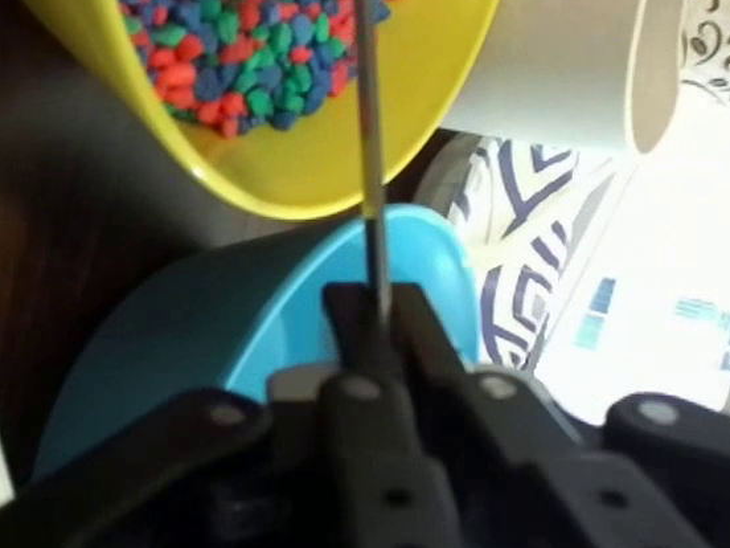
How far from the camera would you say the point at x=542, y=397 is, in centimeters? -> It's about 13.4 cm away.
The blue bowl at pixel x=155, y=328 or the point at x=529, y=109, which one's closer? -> The blue bowl at pixel x=155, y=328, I think.
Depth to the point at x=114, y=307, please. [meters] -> 0.262 m, roughly.
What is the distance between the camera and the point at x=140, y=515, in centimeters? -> Depth: 10.1 cm.
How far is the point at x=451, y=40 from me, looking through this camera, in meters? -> 0.265 m, roughly.
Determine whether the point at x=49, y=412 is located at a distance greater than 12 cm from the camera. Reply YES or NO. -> YES
